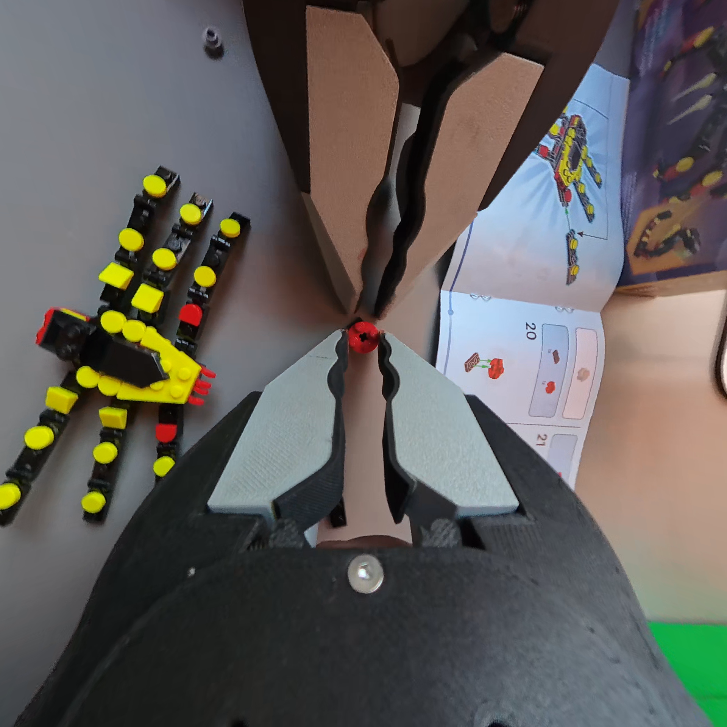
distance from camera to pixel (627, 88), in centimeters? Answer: about 17 centimeters
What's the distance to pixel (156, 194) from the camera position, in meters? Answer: about 0.13 meters
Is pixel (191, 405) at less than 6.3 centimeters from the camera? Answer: no
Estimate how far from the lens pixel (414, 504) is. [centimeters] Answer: about 7 centimeters
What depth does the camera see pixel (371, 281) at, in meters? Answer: about 0.16 meters
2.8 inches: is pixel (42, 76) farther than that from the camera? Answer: yes
